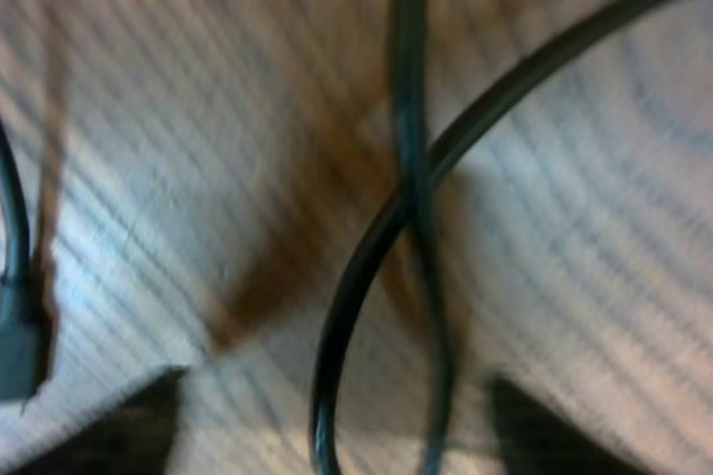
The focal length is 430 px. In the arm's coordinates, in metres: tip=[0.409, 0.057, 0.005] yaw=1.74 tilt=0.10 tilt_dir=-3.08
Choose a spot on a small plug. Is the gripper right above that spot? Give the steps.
Small plug: at (12, 331)
Going straight down, the gripper lands at: (336, 359)
Error right in the image ≈ -0.073 m
Error up in the image ≈ 0.010 m
Image right, in the arm's axes = (cos(yaw), sin(yaw)) = (cos(1.74), sin(1.74)) = (-0.168, 0.986)
Image up, in the arm's axes = (-sin(yaw), cos(yaw)) = (-0.986, -0.168)
Move = error right · image right + error up · image up = -0.073 · (-0.168, 0.986) + 0.010 · (-0.986, -0.168) = (0.002, -0.074) m
Target = tip + move = (0.409, 0.057) + (0.002, -0.074) = (0.411, -0.017) m
Distance to move = √(0.002² + (-0.074)²) = 0.074 m
Lined up (within 0.02 m)? 0.074 ≥ 0.02, so no
